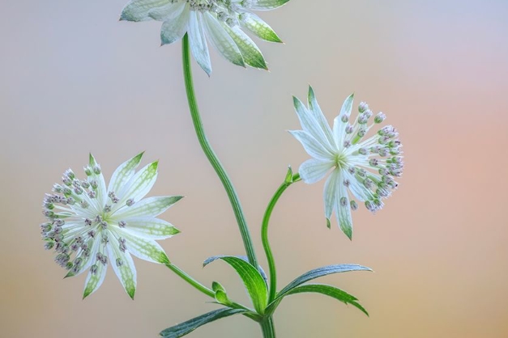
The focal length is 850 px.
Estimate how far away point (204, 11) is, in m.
0.141
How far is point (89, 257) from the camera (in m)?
0.138
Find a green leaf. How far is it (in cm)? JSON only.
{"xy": [323, 291], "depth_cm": 14.2}
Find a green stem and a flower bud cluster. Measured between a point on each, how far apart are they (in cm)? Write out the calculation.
Green stem: at (214, 158), depth: about 14.4 cm
Flower bud cluster: at (373, 157), depth: about 14.9 cm
Difference across the image: about 2.7 cm
Depth difference = 14.9 - 14.4 = 0.5 cm
Distance = sqrt(difference across the image^2 + depth difference^2) = sqrt(2.7^2 + 0.5^2) = 2.7 cm
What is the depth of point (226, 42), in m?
0.143
